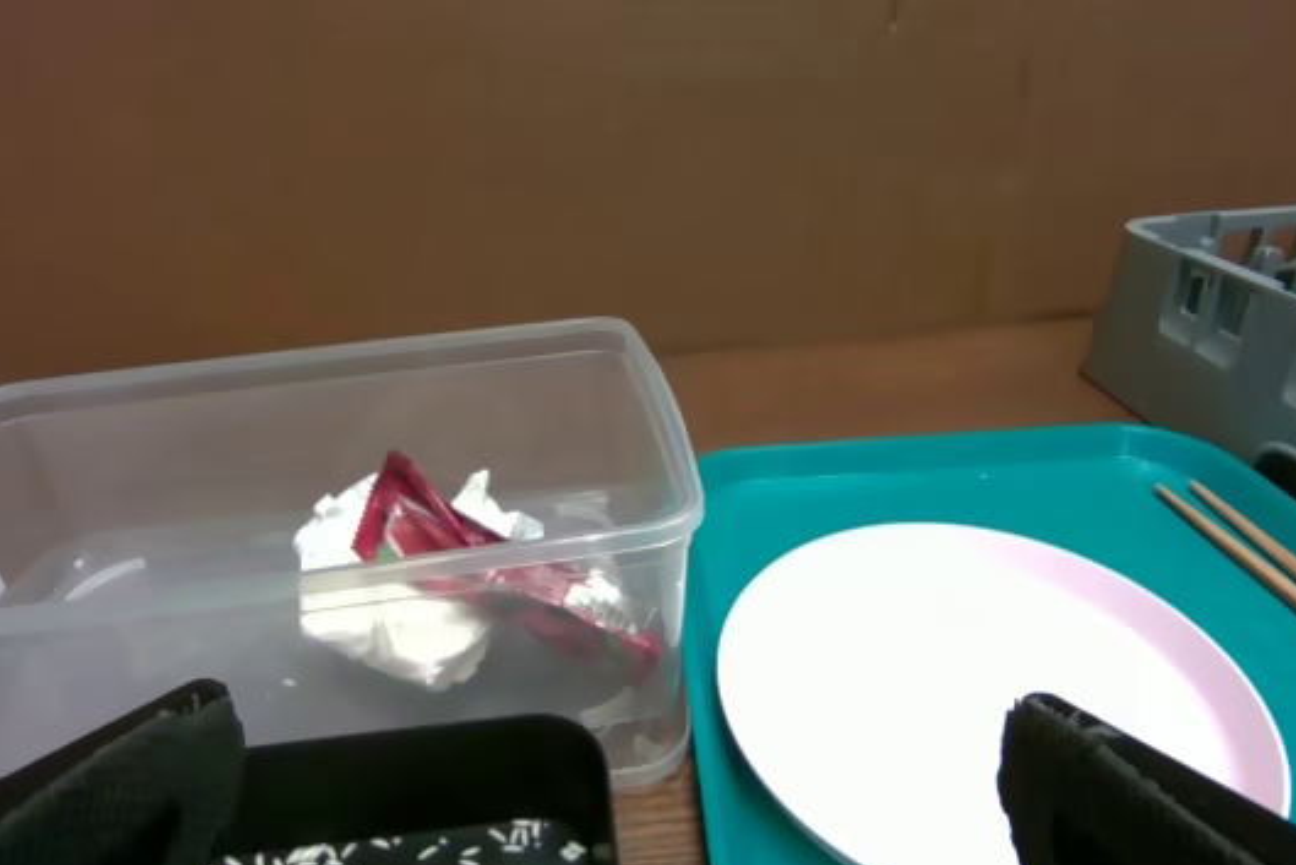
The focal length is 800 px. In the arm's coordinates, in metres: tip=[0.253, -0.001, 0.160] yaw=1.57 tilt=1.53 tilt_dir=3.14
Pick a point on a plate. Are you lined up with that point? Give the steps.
Plate: at (907, 623)
Where the gripper would land if lowered straight down: below the image
Error right in the image ≈ 0.114 m
Error up in the image ≈ 0.190 m
Image right, in the arm's axes = (cos(yaw), sin(yaw)) = (cos(1.57), sin(1.57)) = (0.001, 1.000)
Image up, in the arm's axes = (-sin(yaw), cos(yaw)) = (-1.000, 0.001)
Move = error right × image right + error up × image up = 0.114 × (0.001, 1.000) + 0.190 × (-1.000, 0.001) = (-0.190, 0.114) m
Target = tip + move = (0.253, -0.001) + (-0.190, 0.114) = (0.063, 0.113) m
Distance to move = √((-0.190)² + 0.114²) = 0.222 m
Lined up (within 0.02 m)? 0.222 ≥ 0.02, so no
